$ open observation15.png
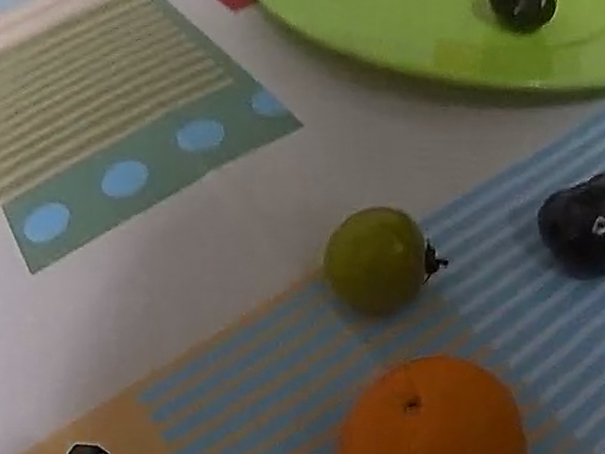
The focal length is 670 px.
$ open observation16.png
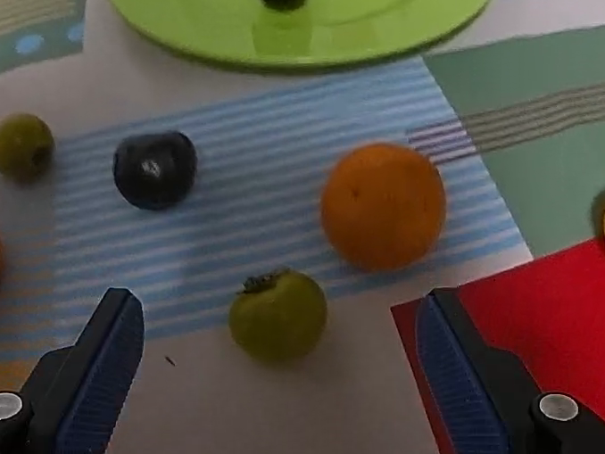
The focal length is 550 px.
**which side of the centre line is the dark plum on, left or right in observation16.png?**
left

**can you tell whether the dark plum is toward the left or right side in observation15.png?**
right

